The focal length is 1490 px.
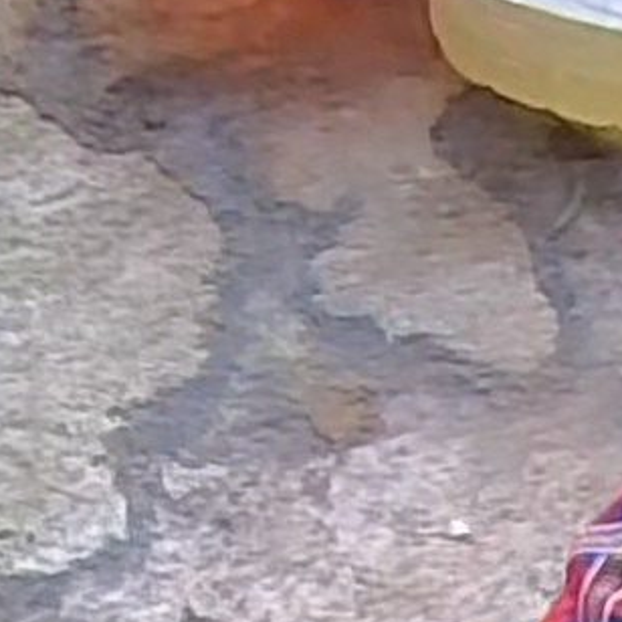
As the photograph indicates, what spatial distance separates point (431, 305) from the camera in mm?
946

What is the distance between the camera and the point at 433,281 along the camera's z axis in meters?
0.959

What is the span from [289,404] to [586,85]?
30.4cm

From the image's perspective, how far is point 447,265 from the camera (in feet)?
3.171

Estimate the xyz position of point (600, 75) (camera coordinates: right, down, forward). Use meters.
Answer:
(0.196, -0.159, 0.994)

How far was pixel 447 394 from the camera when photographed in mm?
907

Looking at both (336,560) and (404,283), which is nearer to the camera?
(336,560)

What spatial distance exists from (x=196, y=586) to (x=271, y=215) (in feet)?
0.907

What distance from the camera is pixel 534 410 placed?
90.2 centimetres

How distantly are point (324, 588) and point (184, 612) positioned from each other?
0.252 feet

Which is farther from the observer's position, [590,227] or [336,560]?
[590,227]

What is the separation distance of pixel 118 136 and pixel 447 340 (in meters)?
0.280

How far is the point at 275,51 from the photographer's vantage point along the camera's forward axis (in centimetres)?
108.6

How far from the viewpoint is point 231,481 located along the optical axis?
0.869 meters

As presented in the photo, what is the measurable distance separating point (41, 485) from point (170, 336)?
0.125 m

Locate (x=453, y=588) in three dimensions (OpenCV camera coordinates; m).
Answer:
(0.079, 0.154, 0.827)

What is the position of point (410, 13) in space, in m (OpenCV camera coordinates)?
(0.076, -0.228, 1.133)

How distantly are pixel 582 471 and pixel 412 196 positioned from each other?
236mm

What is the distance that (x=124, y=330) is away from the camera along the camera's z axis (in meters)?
0.938

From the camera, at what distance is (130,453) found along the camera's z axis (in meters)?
0.880
